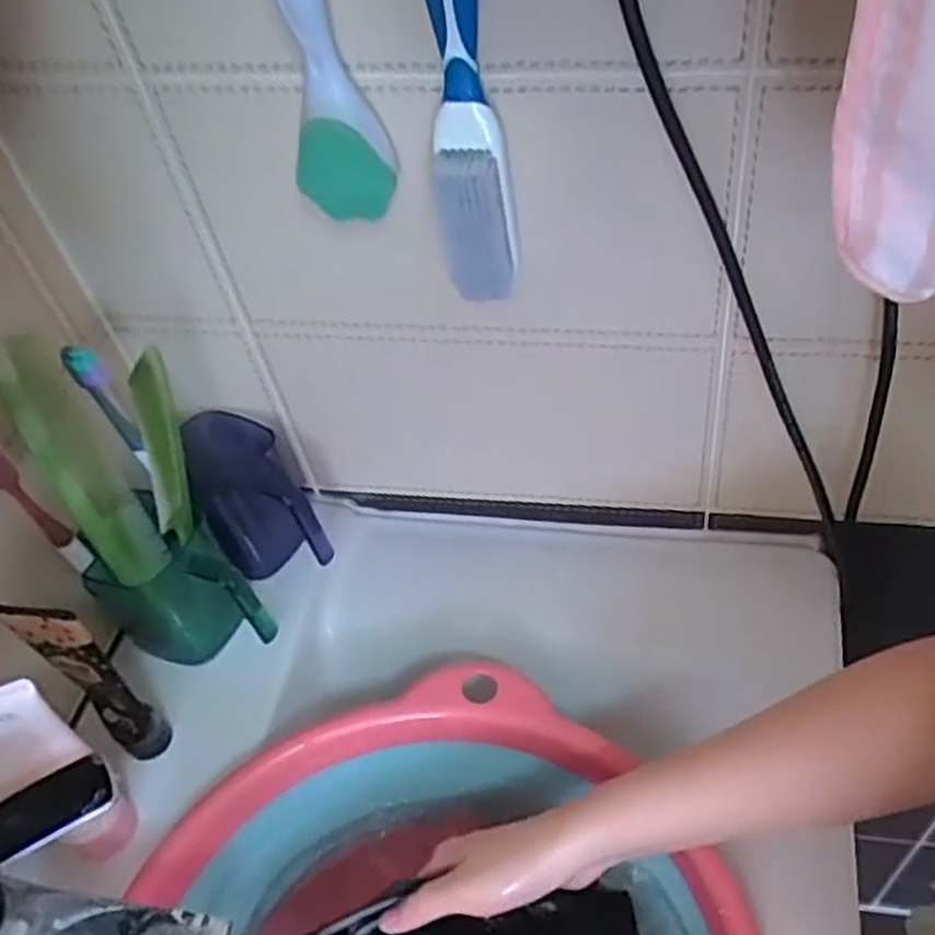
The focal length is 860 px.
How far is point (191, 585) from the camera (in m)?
0.529
